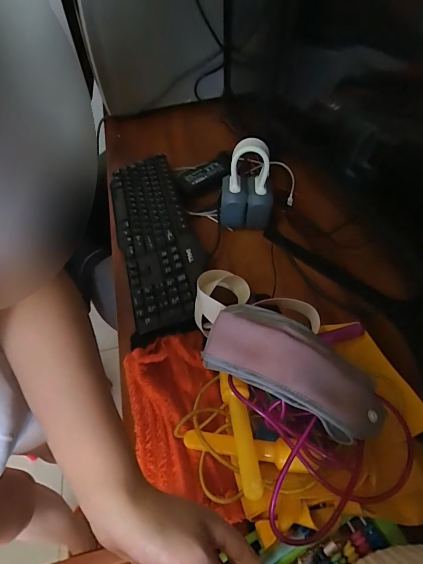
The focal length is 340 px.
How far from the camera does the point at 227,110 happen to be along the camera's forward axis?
0.920 meters

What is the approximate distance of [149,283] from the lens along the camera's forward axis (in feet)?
1.879

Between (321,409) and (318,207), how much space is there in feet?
1.519

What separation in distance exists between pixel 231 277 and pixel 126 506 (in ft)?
1.108

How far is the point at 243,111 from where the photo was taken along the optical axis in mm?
884

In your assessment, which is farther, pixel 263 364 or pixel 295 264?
pixel 295 264

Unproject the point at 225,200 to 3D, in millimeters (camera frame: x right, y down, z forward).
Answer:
(27, -152, 644)

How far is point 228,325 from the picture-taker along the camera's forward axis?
37.6 centimetres

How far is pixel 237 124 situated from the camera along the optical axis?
88.3 cm

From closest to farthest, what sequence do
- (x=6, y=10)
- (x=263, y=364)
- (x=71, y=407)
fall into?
(x=71, y=407)
(x=263, y=364)
(x=6, y=10)

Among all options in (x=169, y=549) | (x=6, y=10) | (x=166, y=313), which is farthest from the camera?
(x=6, y=10)

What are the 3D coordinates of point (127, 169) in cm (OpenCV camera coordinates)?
(-19.5, -25.9, 79.6)

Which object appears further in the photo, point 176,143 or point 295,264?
point 176,143

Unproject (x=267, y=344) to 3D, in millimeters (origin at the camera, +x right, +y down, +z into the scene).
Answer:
(58, 64, 356)

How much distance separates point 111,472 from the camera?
0.265 meters

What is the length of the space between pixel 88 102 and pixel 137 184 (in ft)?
1.701

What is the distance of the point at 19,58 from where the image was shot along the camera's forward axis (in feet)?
3.358

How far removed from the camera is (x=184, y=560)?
0.250m

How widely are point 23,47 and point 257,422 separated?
3.973 feet

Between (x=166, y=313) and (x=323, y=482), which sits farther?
(x=166, y=313)

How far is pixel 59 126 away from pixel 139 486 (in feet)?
3.708

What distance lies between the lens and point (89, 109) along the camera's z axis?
1072 mm

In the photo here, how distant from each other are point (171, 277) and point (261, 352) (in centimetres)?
25.2
